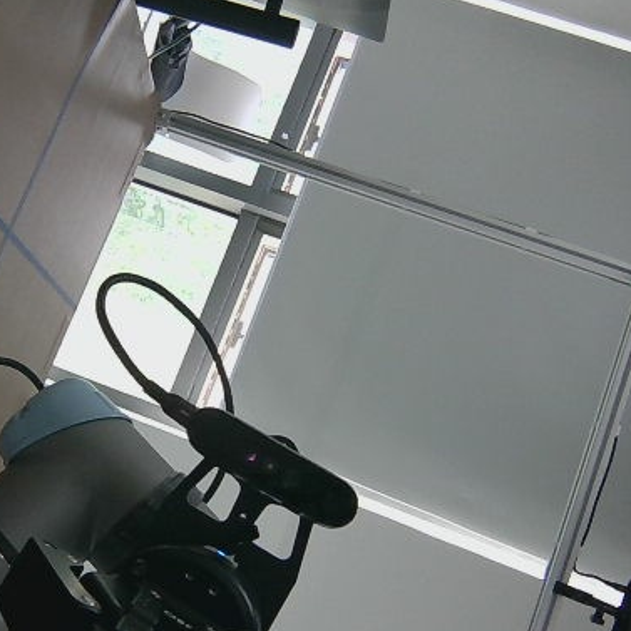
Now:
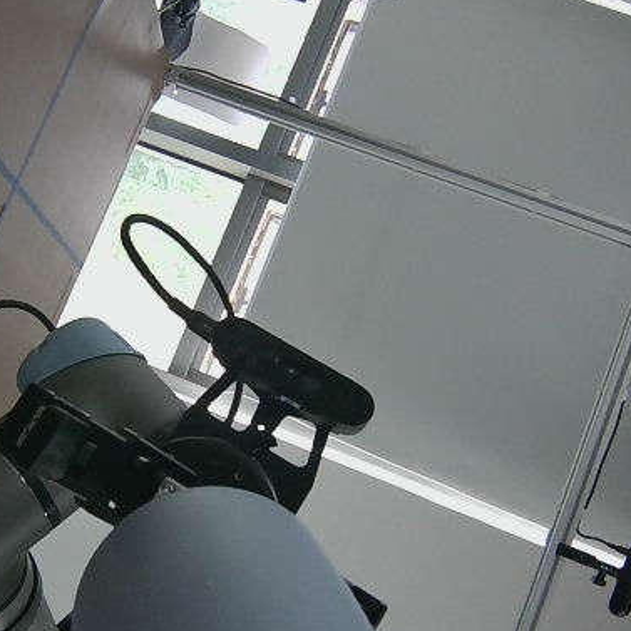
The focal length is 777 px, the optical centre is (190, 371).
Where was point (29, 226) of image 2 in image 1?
[21, 272]
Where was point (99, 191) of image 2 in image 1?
[93, 234]
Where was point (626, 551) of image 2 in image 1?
[623, 589]
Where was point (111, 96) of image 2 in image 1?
[103, 142]
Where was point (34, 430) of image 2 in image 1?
moved
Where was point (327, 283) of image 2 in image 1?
[321, 317]
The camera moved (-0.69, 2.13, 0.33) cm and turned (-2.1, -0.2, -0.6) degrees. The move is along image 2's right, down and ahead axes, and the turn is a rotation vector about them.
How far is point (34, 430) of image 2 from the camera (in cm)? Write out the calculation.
Same point in image 1: it moved, so can't triangulate
Depth ≈ 27.2 cm
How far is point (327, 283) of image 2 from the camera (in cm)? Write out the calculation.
Same point in image 1: (321, 317)
Lens distortion: small
Without the rotation = (321, 317) rotated by (2.1, 0.2, 0.6) degrees = (325, 290)
Shift in y = 290 - 283 = 7 px, too small to triangulate
Depth ≈ 229.7 cm
